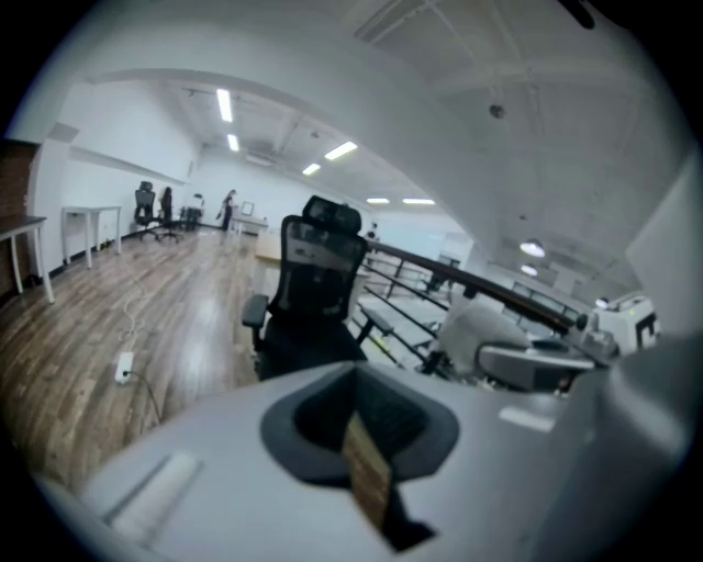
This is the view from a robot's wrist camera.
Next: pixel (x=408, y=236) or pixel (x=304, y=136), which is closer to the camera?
Pixel (x=304, y=136)
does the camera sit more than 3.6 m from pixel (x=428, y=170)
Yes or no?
No
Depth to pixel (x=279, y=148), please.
4.36 m
